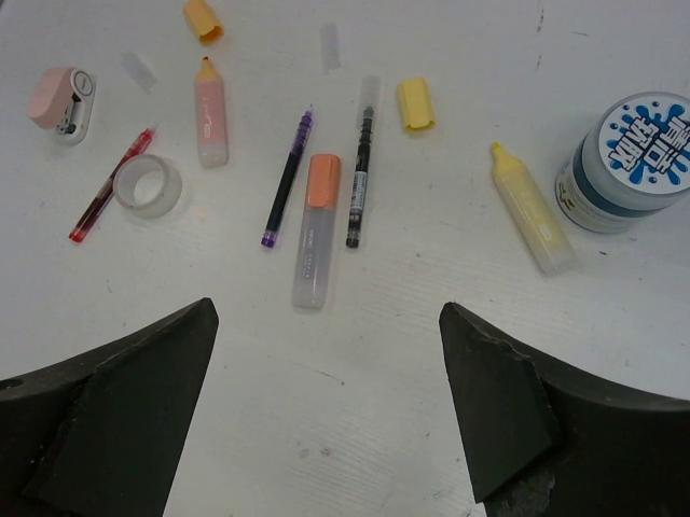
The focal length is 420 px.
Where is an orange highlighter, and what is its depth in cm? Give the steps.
Position in the image: (309, 288)
Edge pixels: (307, 307), (326, 155)
Span in the image = √((326 - 307)² + (307 - 155)²) = 153 px
Real span ≈ 11.6 cm
Distance = focal length × real span / span in the image = 420 × 11.6 / 153 = 31.8 cm
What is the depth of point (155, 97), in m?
0.379
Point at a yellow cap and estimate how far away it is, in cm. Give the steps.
Position in the image: (413, 91)
Edge pixels: (399, 108), (431, 101)
Span in the image = √((431 - 399)² + (108 - 101)²) = 33 px
Real span ≈ 2.4 cm
Distance = focal length × real span / span in the image = 420 × 2.4 / 33 = 30.5 cm
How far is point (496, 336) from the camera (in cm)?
11.1
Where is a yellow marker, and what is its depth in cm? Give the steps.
Position in the image: (547, 241)
Edge pixels: (492, 144), (563, 271)
Span in the image = √((563 - 492)² + (271 - 144)²) = 145 px
Real span ≈ 10.4 cm
Distance = focal length × real span / span in the image = 420 × 10.4 / 145 = 30.1 cm
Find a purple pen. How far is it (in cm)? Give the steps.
Position in the image: (305, 124)
Edge pixels: (266, 247), (310, 106)
Span in the image = √((310 - 266)² + (247 - 106)²) = 148 px
Real span ≈ 12.4 cm
Distance = focal length × real span / span in the image = 420 × 12.4 / 148 = 35.2 cm
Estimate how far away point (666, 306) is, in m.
0.274
